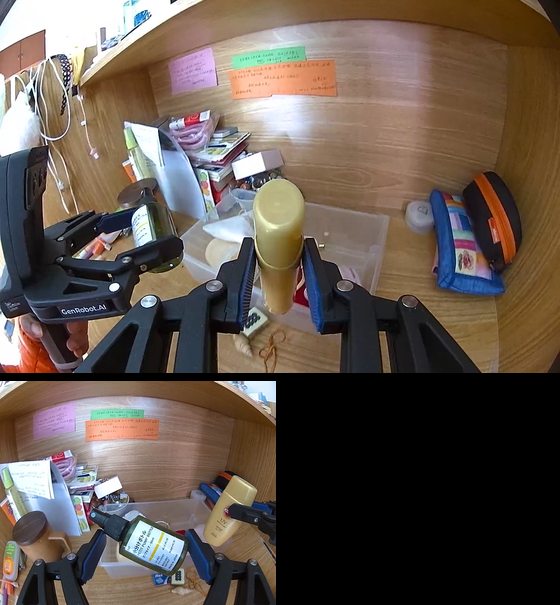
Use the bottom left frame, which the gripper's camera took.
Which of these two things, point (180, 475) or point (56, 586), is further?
point (180, 475)

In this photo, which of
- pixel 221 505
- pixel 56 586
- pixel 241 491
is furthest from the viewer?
pixel 56 586

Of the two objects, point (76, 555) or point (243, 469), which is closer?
point (76, 555)

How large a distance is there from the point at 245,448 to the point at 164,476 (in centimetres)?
33.4

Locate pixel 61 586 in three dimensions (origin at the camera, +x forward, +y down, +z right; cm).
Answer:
(16.8, 18.9, -16.5)

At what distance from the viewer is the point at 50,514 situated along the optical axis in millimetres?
263

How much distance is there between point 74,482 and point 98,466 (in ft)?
0.380

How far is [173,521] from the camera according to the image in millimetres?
350

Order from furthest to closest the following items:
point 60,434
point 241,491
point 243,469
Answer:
point 243,469 → point 60,434 → point 241,491

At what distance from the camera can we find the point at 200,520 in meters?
0.315

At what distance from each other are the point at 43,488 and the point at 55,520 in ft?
0.414

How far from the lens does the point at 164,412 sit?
308 millimetres

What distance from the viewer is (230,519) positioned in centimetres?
12.5

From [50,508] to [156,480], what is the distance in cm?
33.3

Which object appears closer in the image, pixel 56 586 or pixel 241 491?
pixel 241 491

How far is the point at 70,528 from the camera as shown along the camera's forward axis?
0.290 metres

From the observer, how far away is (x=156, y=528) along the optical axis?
98 mm

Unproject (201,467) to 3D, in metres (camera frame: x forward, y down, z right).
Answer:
(0.424, -0.099, 0.236)

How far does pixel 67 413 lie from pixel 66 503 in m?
0.247

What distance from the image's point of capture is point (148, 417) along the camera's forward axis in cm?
31.1

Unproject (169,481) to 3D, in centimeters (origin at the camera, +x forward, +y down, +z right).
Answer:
(43.0, -4.2, 11.0)

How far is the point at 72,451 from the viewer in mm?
320

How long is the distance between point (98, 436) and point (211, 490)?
0.410m
